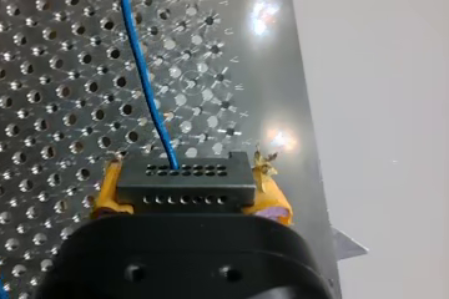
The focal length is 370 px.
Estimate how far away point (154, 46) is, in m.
0.269
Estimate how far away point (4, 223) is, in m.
0.269
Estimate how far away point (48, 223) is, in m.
0.272
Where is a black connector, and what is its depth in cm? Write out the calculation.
Location: (183, 177)
Edges: (117, 182), (253, 182)
Size in pixels = 253 - 117 = 136 px
True size ≈ 4.1 cm
Distance from the camera = focal length · true size / size in pixels = 370 · 4.1 / 136 = 11.2 cm
